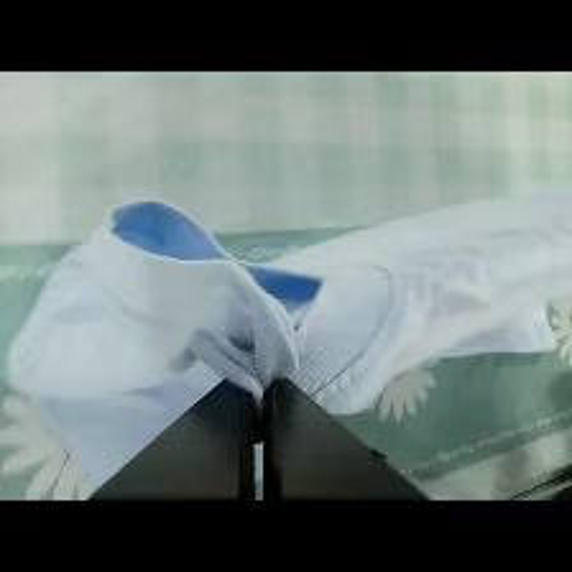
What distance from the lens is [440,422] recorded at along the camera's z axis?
642 mm

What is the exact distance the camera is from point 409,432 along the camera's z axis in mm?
618

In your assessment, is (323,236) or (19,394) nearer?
(19,394)

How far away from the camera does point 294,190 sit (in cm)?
55.7

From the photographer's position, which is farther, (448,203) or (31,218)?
(448,203)

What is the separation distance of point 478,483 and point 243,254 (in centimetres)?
37.5

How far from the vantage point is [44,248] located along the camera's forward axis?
1.456 ft

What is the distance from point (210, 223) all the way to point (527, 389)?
44.0 cm

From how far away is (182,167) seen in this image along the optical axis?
502 mm

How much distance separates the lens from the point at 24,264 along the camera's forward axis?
0.436 m

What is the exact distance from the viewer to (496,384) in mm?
689

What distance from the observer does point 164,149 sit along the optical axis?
0.495 metres

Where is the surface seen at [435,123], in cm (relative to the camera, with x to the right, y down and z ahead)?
(17.9, -18.3, 64.9)

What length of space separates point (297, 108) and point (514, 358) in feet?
1.258

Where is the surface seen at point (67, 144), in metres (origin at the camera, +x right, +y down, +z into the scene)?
(-0.148, -0.113, 0.456)

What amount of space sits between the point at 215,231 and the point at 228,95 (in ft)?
0.387

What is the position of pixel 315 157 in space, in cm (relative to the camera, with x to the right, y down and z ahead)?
(4.5, -12.9, 56.9)

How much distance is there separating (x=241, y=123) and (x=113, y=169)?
12.3 cm

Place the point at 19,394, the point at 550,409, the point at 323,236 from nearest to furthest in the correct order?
1. the point at 19,394
2. the point at 323,236
3. the point at 550,409

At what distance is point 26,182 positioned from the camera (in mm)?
440

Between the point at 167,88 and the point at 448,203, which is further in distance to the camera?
the point at 448,203

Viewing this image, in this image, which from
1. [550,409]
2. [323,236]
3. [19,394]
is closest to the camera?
[19,394]

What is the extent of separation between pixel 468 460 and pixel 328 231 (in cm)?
30.1
